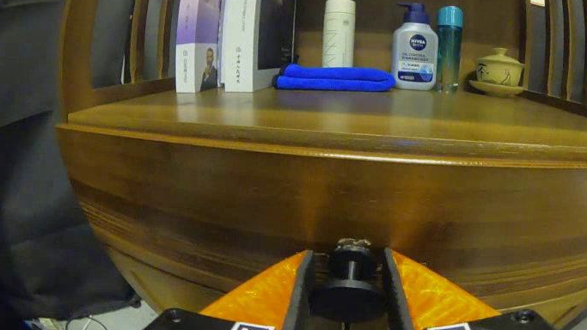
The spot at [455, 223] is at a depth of 12.4 centimeters.
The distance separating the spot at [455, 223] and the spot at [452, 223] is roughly 0.2 centimeters.
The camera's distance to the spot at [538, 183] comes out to 10.3 centimeters.
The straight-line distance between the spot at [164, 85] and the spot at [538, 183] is 38.7 centimeters.
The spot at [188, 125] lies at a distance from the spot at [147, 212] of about 8.3 centimeters.
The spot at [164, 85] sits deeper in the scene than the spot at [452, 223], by 19.9 centimeters.
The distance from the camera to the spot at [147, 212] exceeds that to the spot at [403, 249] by 4.4 centimeters.
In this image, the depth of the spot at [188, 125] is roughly 15.4 centimeters.
